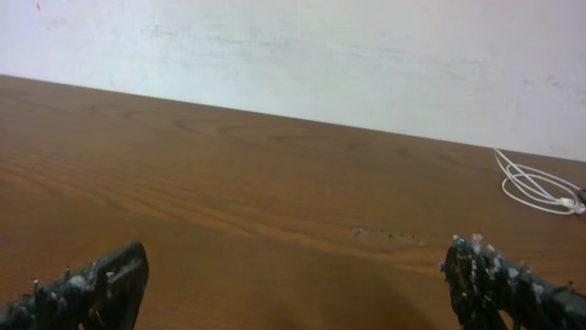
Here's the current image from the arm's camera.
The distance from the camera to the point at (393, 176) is 45.8 cm.
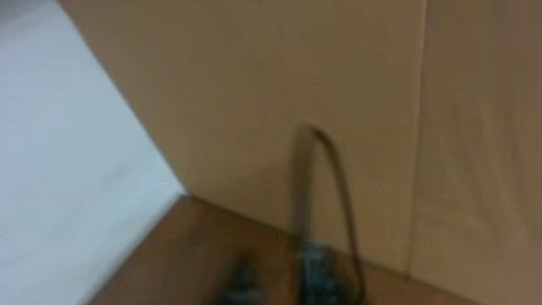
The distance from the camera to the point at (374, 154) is 32.8 cm.
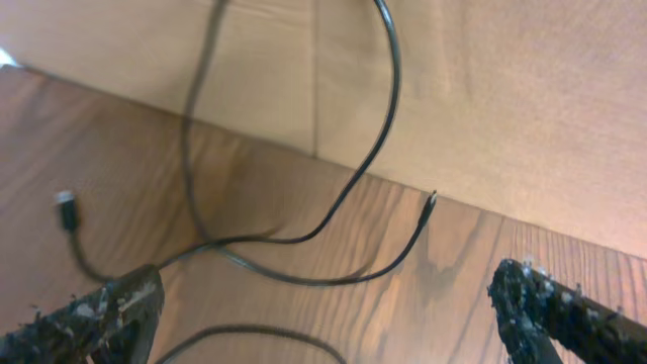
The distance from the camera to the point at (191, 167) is 35.8 cm.
